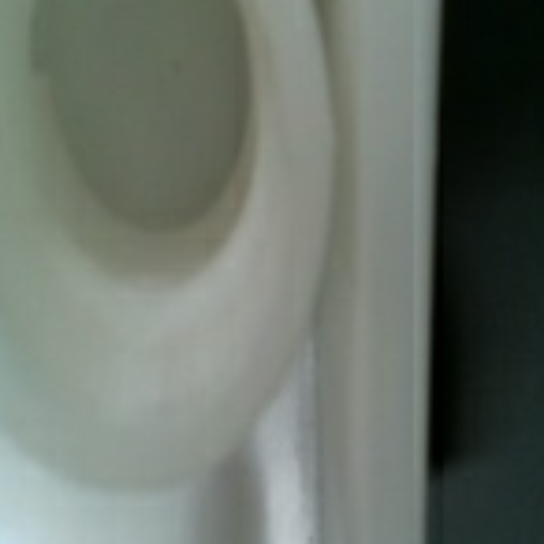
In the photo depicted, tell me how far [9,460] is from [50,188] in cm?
2.9

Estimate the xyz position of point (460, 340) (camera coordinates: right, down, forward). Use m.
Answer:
(0.029, 0.006, 0.090)

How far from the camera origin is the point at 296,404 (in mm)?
81

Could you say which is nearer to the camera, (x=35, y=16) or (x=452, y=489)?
(x=35, y=16)

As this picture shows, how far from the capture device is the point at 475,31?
3.16 inches

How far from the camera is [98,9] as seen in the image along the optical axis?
0.250 ft

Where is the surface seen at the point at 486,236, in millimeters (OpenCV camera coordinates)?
(32, -3, 86)

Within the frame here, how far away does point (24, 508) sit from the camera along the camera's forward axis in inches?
3.46

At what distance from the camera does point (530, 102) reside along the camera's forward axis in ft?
0.27

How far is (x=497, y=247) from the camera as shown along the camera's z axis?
3.41 inches

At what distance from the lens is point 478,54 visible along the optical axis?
0.08m

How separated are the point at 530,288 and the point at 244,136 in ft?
0.15

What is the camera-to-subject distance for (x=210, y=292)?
0.240ft

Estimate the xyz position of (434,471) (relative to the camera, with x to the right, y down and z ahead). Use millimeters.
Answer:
(27, 19, 95)

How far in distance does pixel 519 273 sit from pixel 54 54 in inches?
2.65

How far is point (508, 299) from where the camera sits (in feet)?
0.29

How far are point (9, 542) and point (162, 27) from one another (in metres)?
0.05

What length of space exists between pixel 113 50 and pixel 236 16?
16 millimetres
